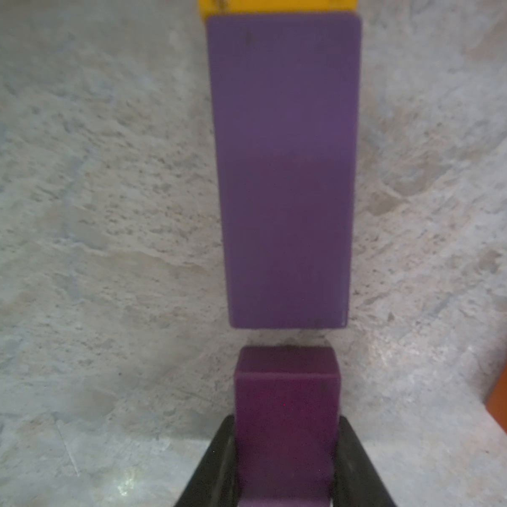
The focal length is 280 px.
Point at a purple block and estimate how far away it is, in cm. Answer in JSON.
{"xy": [287, 379], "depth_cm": 7.5}
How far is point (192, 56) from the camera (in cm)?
6.4
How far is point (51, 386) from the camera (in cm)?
9.0
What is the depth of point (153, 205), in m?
0.074
